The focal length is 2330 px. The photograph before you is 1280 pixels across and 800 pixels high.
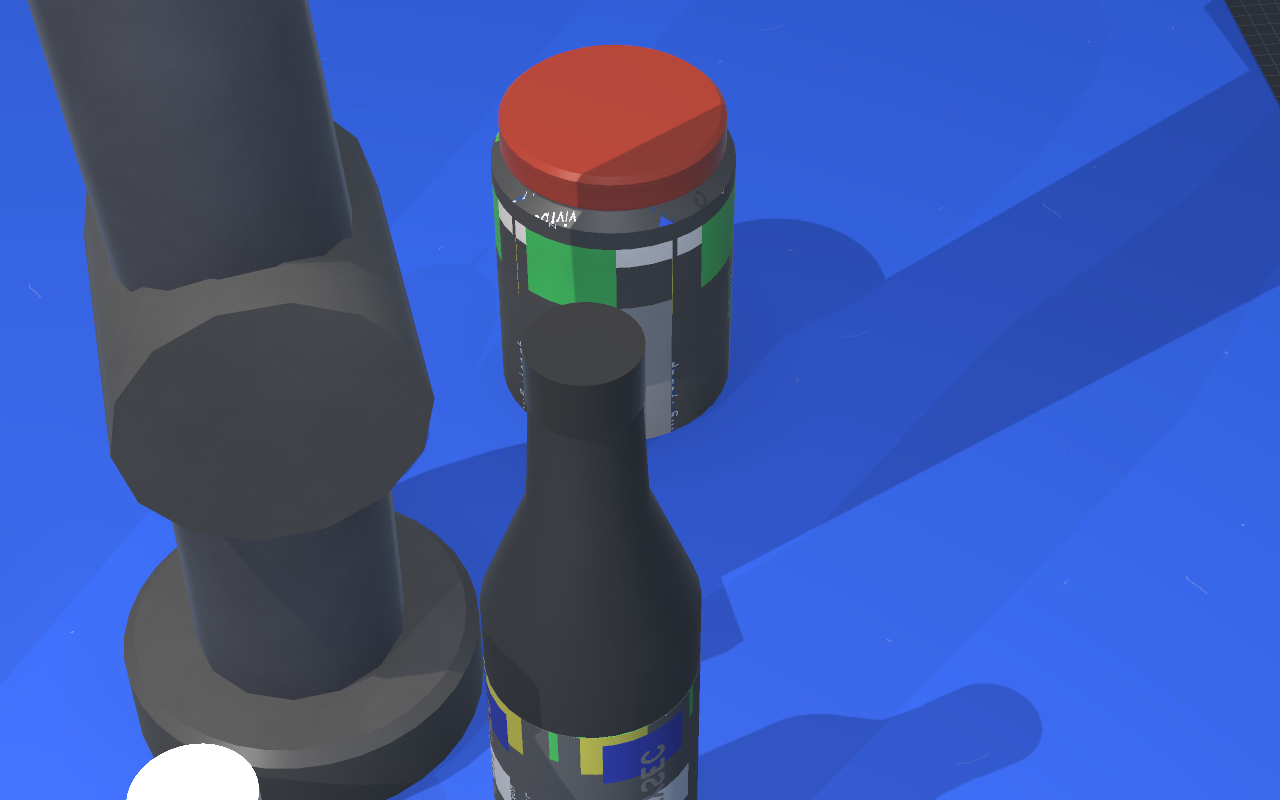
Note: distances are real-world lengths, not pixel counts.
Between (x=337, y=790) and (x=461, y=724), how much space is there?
0.159 feet

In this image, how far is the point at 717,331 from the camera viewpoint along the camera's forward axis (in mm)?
847

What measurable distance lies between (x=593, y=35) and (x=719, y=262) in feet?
0.850

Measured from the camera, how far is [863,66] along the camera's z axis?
3.390 ft

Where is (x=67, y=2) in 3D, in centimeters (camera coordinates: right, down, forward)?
(-13.6, -9.5, 55.4)

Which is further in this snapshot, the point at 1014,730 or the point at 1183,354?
the point at 1183,354

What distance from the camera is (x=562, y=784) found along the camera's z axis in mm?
638

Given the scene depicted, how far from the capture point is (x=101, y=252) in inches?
25.69

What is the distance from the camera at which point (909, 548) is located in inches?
32.52

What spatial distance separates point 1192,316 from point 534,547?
407 mm

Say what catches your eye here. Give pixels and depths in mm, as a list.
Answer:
- jar [620,213]: 787 mm

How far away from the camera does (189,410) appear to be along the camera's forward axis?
2.035 ft

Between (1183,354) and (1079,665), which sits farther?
(1183,354)

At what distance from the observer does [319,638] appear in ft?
2.352

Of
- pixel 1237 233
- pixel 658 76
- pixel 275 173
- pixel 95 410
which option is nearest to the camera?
pixel 275 173

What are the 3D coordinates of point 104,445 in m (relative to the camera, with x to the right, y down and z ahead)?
(-0.199, 0.017, 0.864)

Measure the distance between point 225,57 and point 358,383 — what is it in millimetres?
104

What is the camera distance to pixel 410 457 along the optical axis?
2.141ft
